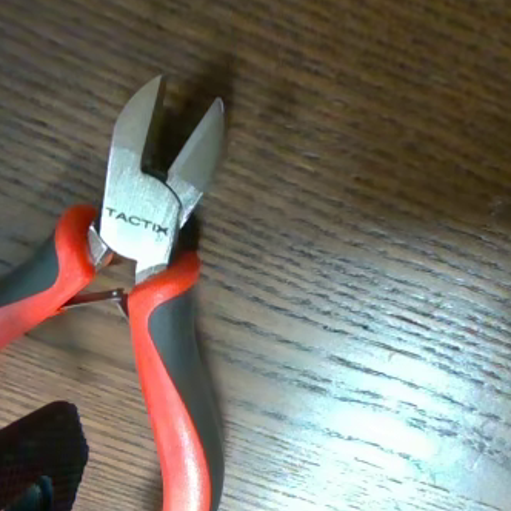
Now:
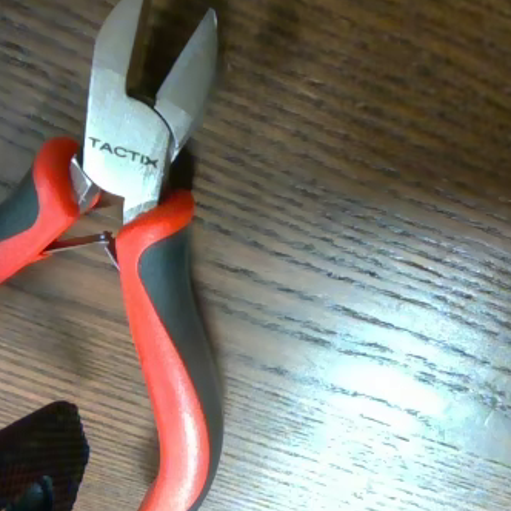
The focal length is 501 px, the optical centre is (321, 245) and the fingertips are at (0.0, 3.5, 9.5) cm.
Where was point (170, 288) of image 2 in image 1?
[176, 341]
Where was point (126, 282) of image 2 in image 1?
[137, 337]
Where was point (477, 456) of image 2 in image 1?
[468, 498]
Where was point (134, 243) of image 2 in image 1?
[145, 302]
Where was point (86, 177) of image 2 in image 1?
[103, 242]
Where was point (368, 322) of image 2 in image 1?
[361, 371]
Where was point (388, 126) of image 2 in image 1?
[378, 195]
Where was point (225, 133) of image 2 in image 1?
[229, 200]
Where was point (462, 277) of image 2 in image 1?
[449, 330]
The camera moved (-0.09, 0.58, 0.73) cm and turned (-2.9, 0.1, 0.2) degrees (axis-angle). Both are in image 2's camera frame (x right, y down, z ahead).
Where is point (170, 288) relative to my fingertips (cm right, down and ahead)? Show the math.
Match in image 1: (176, 341)
Lens distortion: small
With the camera's turn undone = (176, 341) rotated by (2.9, -0.1, -0.2) degrees = (177, 315)
Shift in y = 315 - 288 = 27 px
Pixels from centre = 315 - 245 = 70 px
Depth = (focal length × move down - pixels from centre × move ahead) / shift = (501 × 0.58 - 70 × 0.73) / 27 = (290.58 - 51.1) / 27 = 239.48 / 27 = 8.9 cm
Right of the camera = (x - centre x) × depth / focal length = (170 - 321) × 8.9 / 501 = -2.7 cm
Down from the camera = (y - centre y) × depth / focal length = (288 - 245) × 8.9 / 501 = 0.8 cm
From the fingertips = (right, down, depth) - fingertips = (-2.7, 0.8, 8.9) - (0.0, 3.5, 9.5) = (-2.7, -2.7, -0.6) cm
Is that point where the fingertips would close? no
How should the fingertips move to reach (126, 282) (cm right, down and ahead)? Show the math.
Match in image 1: (137, 337)
Lens distortion: small
With the camera's turn undone = (137, 337) rotated by (2.9, -0.1, -0.2) degrees = (138, 312)
Shift in y = 312 - 282 = 30 px
Pixels from centre = 312 - 245 = 67 px
Depth = (focal length × move down - pixels from centre × move ahead) / shift = (501 × 0.58 - 67 × 0.73) / 30 = (290.58 - 48.91) / 30 = 241.67 / 30 = 8.1 cm
Right of the camera = (x - centre x) × depth / focal length = (126 - 321) × 8.1 / 501 = -3.2 cm
Down from the camera = (y - centre y) × depth / focal length = (282 - 245) × 8.1 / 501 = 0.6 cm
From the fingertips = (right, down, depth) - fingertips = (-3.2, 0.6, 8.1) - (0.0, 3.5, 9.5) = (-3.2, -2.9, -1.4) cm
Is that point where the fingertips would close? no
